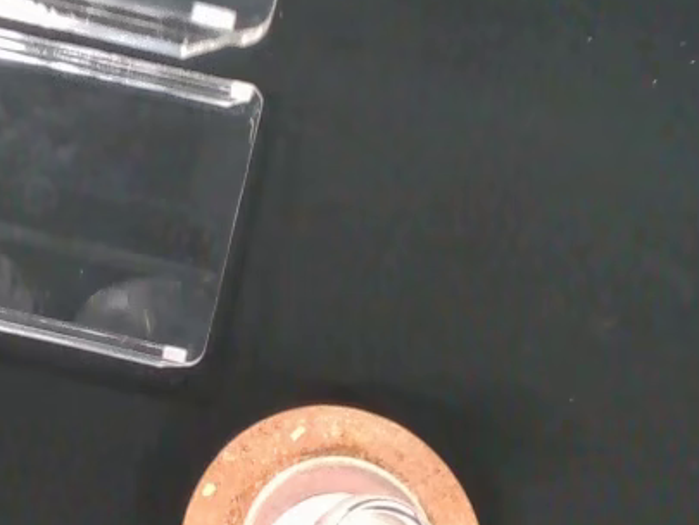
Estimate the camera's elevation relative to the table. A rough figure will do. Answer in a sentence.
The camera is 31 centimeters above the table.
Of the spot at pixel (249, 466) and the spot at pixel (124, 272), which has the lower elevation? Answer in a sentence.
Of the spot at pixel (249, 466) and the spot at pixel (124, 272), the spot at pixel (124, 272) is lower.
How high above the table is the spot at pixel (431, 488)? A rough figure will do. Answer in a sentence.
The spot at pixel (431, 488) is 3 centimeters above the table.
